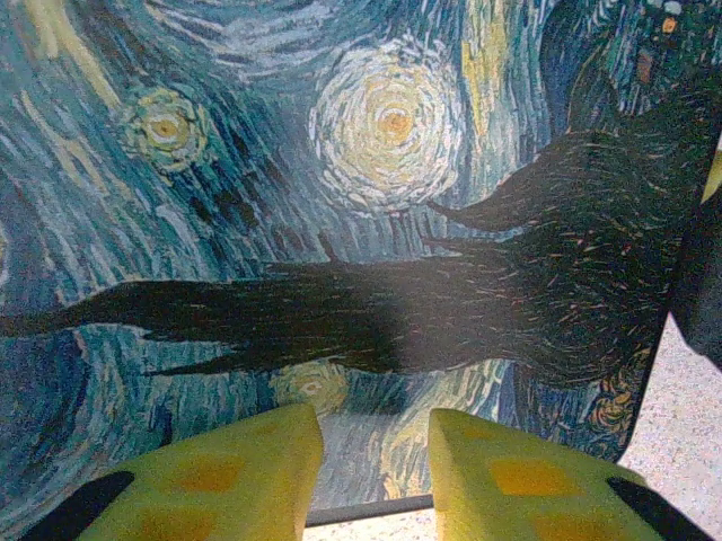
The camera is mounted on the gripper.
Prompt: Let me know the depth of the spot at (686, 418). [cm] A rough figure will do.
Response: Approx. 28 centimetres.

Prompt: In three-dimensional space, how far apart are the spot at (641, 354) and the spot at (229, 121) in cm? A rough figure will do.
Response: Approx. 12 centimetres.

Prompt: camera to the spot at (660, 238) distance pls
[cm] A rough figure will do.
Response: Approx. 11 centimetres.

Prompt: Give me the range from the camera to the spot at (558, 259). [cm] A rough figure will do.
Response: Approx. 10 centimetres.

